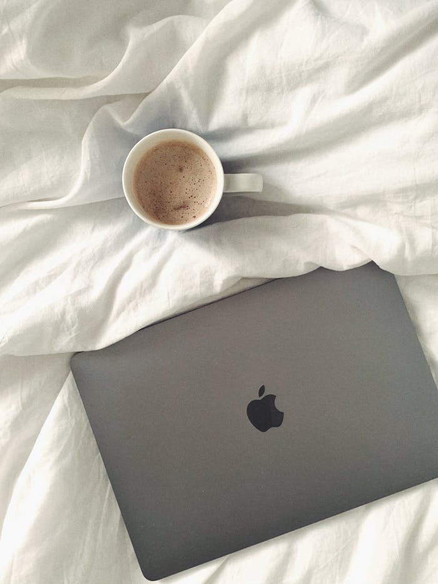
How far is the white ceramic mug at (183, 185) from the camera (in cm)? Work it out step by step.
Endpoints: (121, 181), (263, 181)
Real size ≈ 17.4 cm
Size in pixels = 263 - 121 = 142 px
Focal length ≈ 510 px
Distance = focal length * real size / size in pixels = 510 * 17.4 / 142 = 62.5 cm
